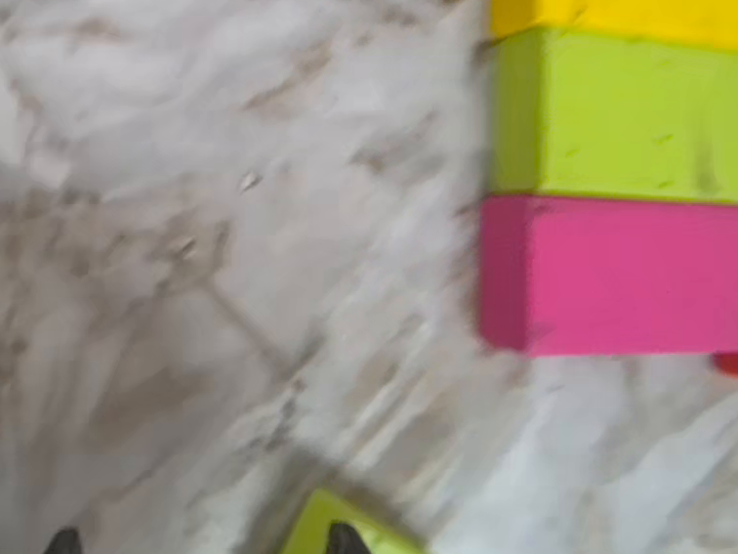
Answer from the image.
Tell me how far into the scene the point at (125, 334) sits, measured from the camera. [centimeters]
The point at (125, 334) sits 11 centimeters from the camera.
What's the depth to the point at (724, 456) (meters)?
The point at (724, 456) lies at roughly 0.18 meters from the camera.
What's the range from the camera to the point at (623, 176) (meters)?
The point at (623, 176) lies at roughly 0.14 meters from the camera.
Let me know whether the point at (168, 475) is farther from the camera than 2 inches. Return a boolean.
True
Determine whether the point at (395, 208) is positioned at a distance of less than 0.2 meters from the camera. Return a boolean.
True
